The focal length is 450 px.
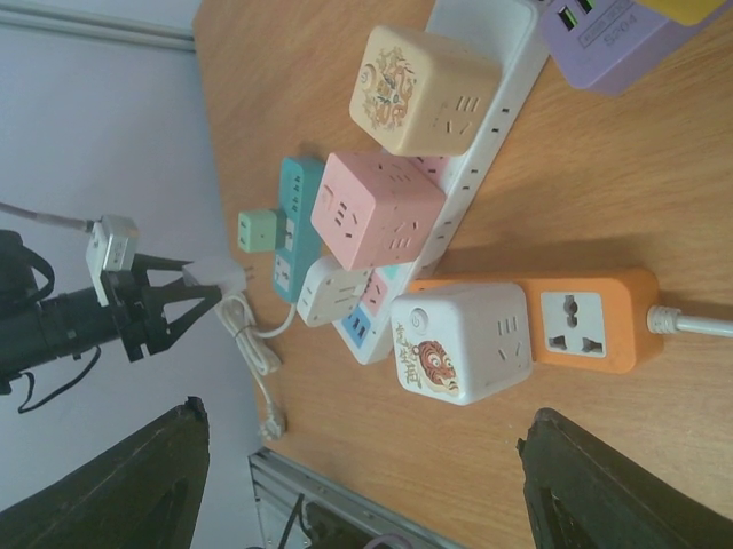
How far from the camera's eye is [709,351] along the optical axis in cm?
21.3

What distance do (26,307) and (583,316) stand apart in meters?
0.448

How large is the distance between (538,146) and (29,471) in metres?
0.724

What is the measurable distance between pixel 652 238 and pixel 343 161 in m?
0.178

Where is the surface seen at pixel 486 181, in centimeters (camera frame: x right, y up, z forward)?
(8.3, 6.1, 30.4)

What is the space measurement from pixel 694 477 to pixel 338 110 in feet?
1.254

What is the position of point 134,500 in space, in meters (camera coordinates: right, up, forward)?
(-0.035, -0.035, 0.068)

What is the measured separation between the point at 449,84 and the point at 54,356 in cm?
40.7

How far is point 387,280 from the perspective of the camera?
35.7 cm

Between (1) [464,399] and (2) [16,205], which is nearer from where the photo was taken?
(1) [464,399]

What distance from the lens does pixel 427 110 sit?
0.760ft

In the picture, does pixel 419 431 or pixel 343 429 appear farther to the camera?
pixel 343 429

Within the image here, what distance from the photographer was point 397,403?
416 millimetres

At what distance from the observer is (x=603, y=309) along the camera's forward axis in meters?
0.221

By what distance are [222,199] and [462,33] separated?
1.747 feet

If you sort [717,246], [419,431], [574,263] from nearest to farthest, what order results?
[717,246], [574,263], [419,431]

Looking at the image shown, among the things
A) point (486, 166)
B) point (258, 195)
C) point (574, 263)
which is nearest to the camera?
point (574, 263)

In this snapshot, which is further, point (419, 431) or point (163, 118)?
point (163, 118)

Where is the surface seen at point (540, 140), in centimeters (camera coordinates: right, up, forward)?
(10.6, 7.9, 26.8)

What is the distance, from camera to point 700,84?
0.662 feet

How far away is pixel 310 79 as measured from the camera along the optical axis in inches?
18.26

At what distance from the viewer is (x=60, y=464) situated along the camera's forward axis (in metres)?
0.613

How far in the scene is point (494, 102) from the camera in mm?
257
